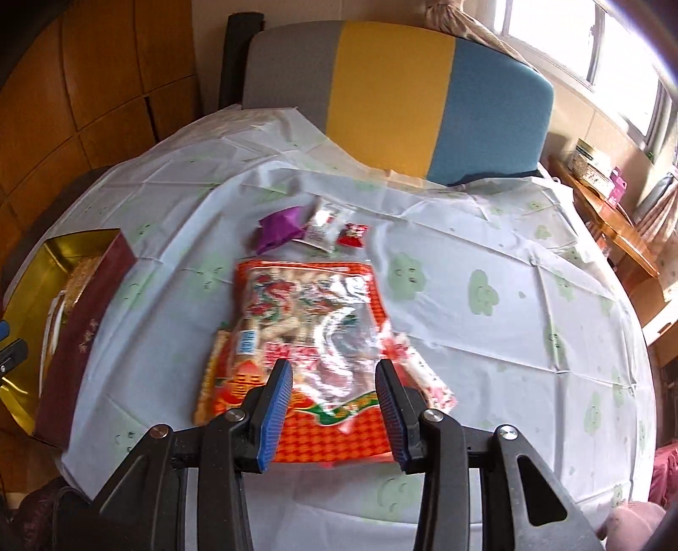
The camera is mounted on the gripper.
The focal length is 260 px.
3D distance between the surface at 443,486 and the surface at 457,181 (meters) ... 0.925
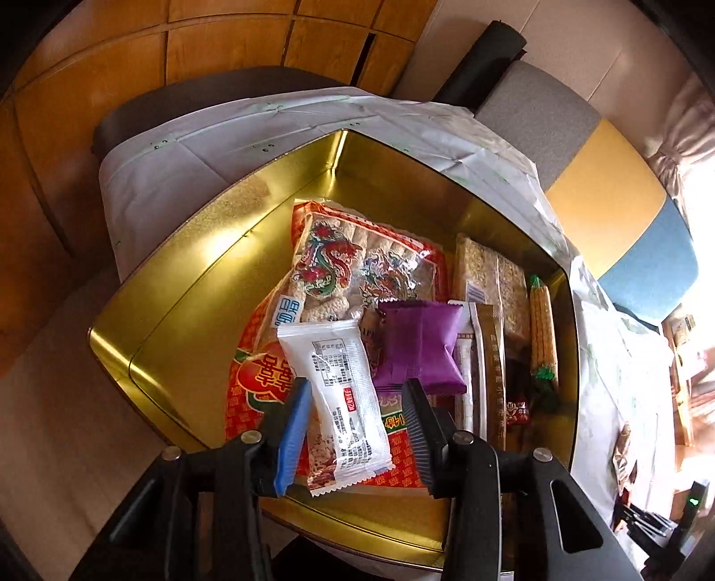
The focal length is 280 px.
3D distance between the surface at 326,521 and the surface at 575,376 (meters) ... 0.199
